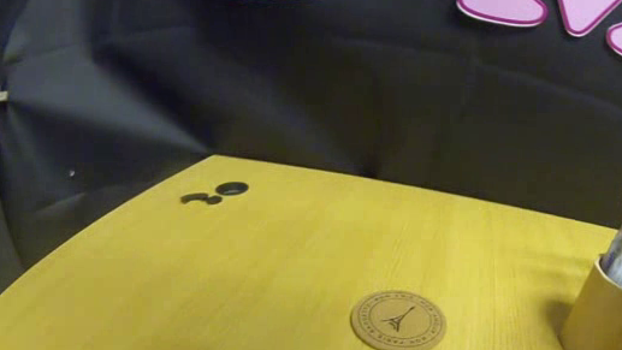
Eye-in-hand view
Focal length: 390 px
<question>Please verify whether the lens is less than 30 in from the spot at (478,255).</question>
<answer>Yes.</answer>
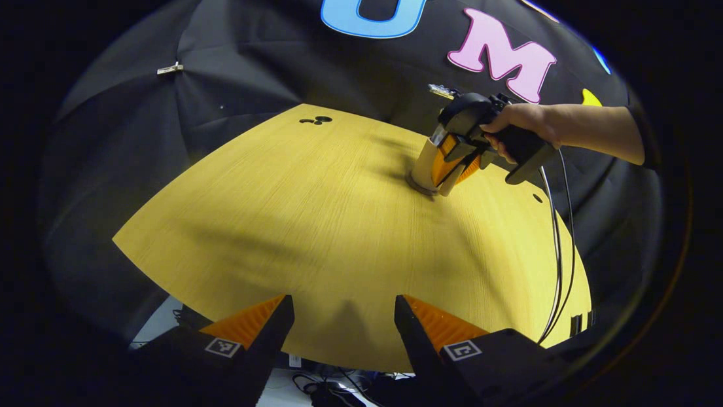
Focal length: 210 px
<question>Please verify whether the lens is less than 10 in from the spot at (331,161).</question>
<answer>No.</answer>
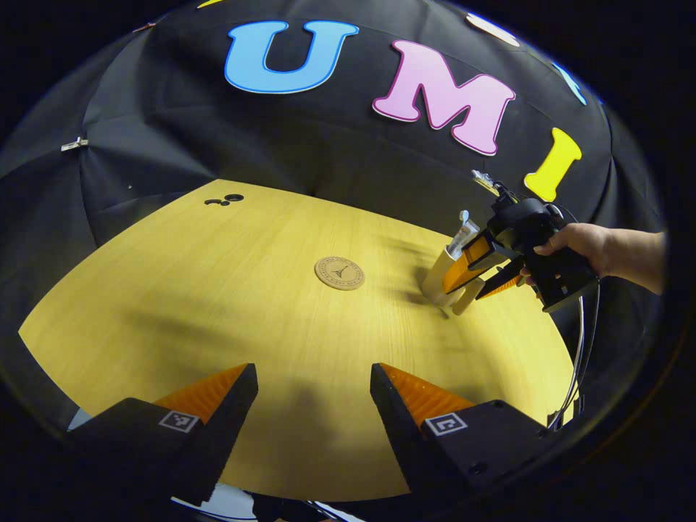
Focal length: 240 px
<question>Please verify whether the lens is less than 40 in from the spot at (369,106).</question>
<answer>Yes.</answer>
